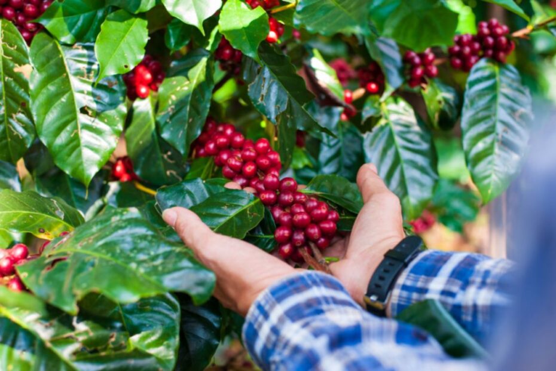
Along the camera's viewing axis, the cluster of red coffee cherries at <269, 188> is 26.8 inches out.
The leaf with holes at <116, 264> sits 20.7 inches from the camera.
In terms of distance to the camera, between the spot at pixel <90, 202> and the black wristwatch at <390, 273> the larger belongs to the spot at pixel <90, 202>.
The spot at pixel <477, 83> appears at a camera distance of 34.5 inches.
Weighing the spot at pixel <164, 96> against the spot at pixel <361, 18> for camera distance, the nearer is the spot at pixel <361, 18>.
